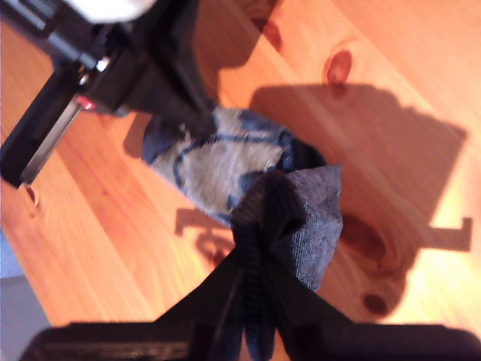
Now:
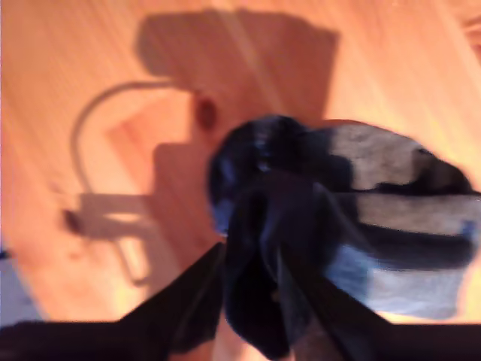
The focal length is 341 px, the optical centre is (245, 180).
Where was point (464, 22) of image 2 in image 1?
[243, 6]
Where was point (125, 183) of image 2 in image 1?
[58, 159]
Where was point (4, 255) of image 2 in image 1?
out of view
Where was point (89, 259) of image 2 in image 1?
[42, 214]
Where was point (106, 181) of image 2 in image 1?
[48, 160]
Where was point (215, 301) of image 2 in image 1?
on the gripper
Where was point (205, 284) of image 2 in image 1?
on the gripper
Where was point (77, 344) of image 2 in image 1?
on the gripper
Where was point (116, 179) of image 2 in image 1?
[53, 157]
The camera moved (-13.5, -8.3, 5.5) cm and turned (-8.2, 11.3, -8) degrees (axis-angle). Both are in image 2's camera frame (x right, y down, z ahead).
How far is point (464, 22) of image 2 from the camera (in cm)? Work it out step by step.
Match in image 1: (243, 6)
Lens distortion: small
Corrected for the turn = (243, 6) rotated by (8.2, -11.3, 8) degrees = (202, -67)
Disparity in x = 202 - 464 = -262 px
Pixels from centre = 202 - 245 = -43 px
Depth = (focal length * move right - pixels from centre * move ahead) / disparity = (341 * (-13.5) - (-43) * 5.5) / (-262) = (-4603.5 - (-236.5)) / (-262) = -4367 / (-262) = 16.7 cm
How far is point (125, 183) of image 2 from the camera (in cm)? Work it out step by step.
Match in image 1: (58, 159)
Lens distortion: small
Corrected for the turn = (58, 159) rotated by (8.2, -11.3, 8) degrees = (-39, 66)
Disparity in x = -39 - 125 = -164 px
Pixels from centre = -39 - 245 = -284 px
Depth = (focal length * move right - pixels from centre * move ahead) / disparity = (341 * (-13.5) - (-284) * 5.5) / (-164) = (-4603.5 - (-1562)) / (-164) = -3041.5 / (-164) = 18.5 cm
